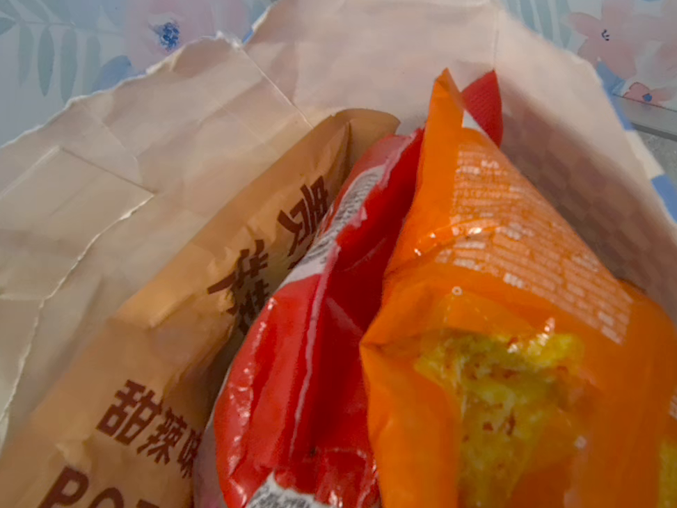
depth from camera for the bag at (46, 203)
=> 6.7 inches
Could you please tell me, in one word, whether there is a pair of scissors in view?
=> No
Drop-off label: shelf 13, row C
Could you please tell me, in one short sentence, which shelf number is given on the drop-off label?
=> The label gives shelf 13.
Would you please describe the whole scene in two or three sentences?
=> Three glossy packets, one tan with dark brown lettering, one red and one orange, sit side by side inside a pale, open paper-like bag. The orange packet has a clear area showing something yellow inside. Behind the bag is a light blue surface with a pattern of flowers and leaves.
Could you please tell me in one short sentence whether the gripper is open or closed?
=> No gripper is visible in this photo, so I can't tell whether it is open or closed.
